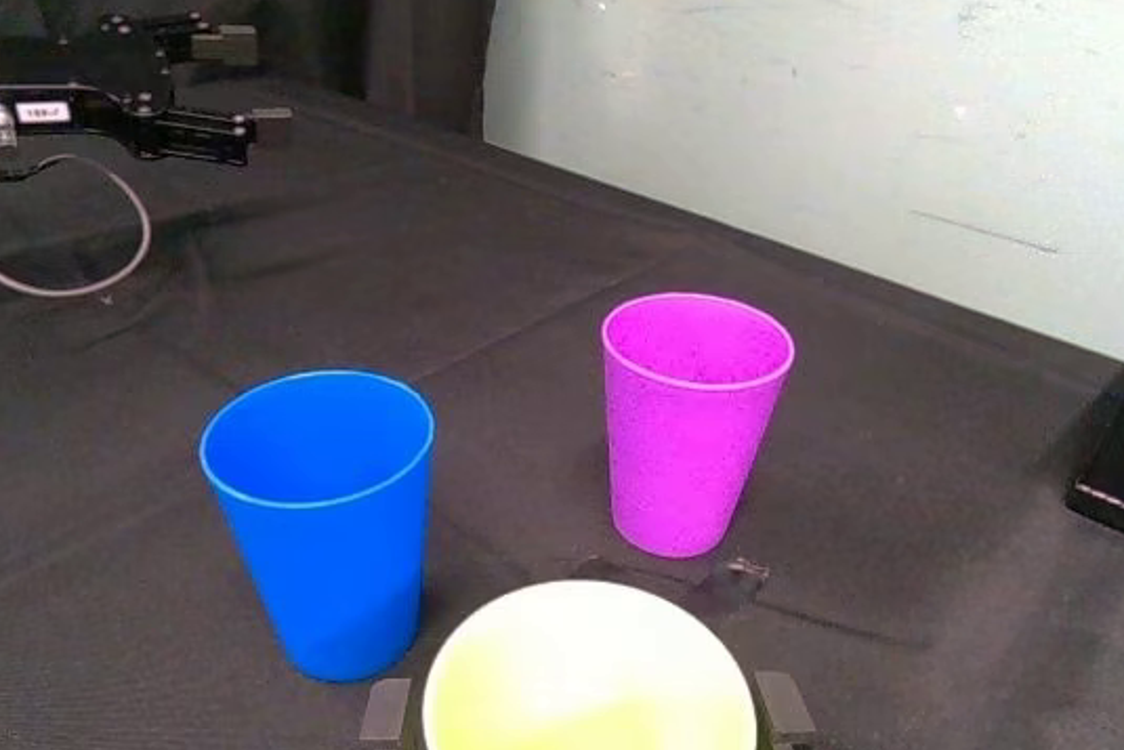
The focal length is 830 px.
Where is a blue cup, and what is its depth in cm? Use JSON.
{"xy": [320, 513], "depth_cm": 20.8}
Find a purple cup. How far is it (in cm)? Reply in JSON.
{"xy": [696, 414], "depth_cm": 25.8}
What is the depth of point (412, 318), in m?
0.454
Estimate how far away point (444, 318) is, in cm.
45.4
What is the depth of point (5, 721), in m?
0.246
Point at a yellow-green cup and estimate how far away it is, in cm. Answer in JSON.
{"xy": [591, 734], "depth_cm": 19.9}
